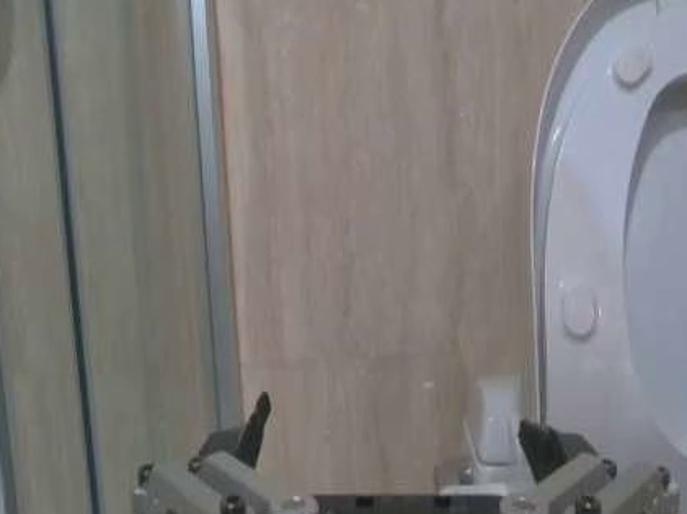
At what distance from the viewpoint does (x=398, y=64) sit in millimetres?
829

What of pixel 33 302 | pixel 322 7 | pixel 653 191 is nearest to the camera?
pixel 33 302

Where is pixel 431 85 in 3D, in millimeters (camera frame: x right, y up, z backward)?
(138, 201, -829)

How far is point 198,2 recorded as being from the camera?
0.79 metres

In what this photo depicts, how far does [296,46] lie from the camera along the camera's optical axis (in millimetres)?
833

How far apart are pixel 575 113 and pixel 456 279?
327 millimetres

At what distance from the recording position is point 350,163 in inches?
33.08

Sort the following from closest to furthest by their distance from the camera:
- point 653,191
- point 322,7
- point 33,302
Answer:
point 33,302
point 653,191
point 322,7

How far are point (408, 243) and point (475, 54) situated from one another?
246 millimetres

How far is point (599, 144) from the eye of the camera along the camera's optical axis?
21.59 inches

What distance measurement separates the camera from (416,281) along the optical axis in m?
0.85

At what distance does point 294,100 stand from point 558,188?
444 millimetres

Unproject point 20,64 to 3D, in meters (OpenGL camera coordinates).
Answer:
(-0.261, 0.117, -0.446)

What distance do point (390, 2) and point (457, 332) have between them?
1.326 feet

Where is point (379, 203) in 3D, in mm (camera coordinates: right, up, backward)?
(57, 63, -842)

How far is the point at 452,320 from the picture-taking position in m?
0.85

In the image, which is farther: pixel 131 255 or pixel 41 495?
pixel 131 255

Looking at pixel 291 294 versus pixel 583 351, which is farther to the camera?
pixel 291 294

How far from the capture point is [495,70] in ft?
2.70

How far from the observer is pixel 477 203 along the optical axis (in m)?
0.83

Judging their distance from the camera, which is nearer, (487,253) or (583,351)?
(583,351)

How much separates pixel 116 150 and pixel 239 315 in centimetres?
31.5

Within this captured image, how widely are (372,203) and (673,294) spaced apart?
0.43 meters
